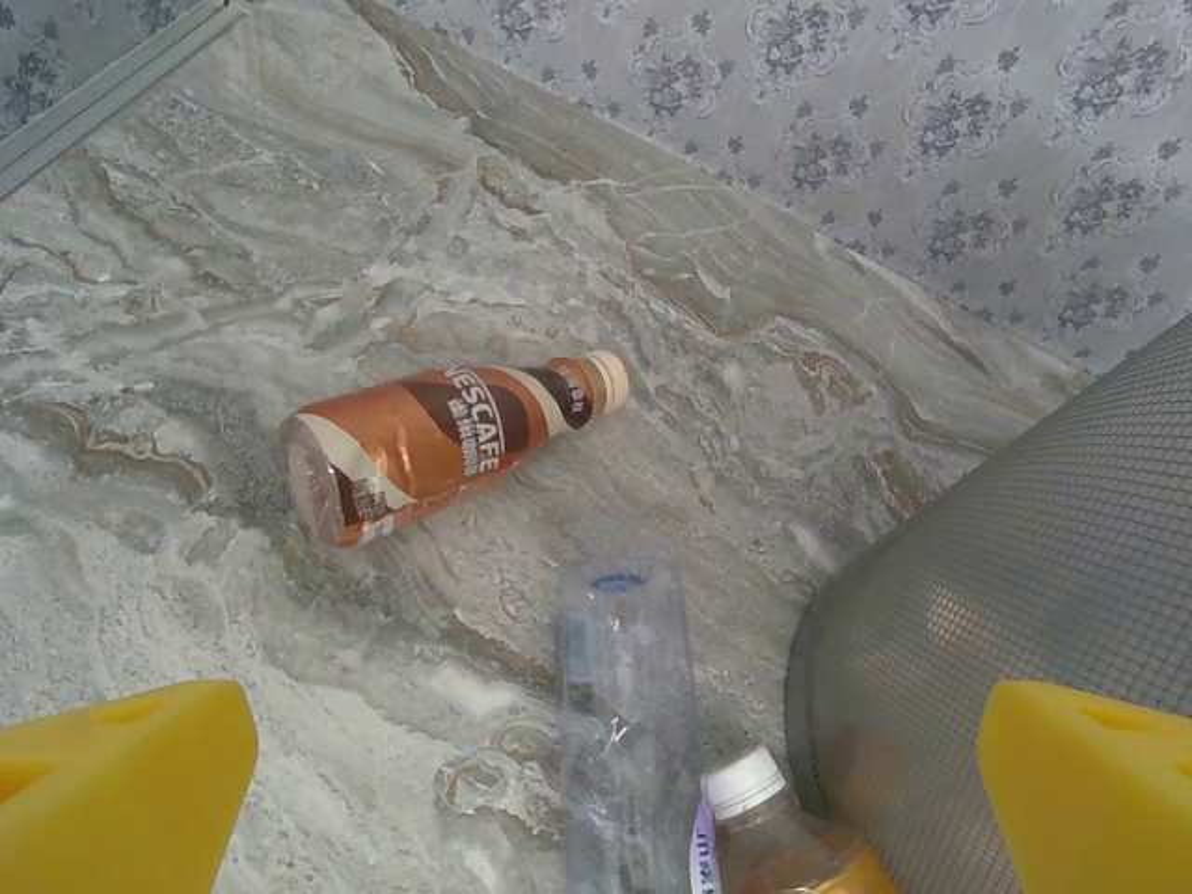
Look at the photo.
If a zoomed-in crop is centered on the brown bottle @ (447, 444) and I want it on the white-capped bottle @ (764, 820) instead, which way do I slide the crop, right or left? right
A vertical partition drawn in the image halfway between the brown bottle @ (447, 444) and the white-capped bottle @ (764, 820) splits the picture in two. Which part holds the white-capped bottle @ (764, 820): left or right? right
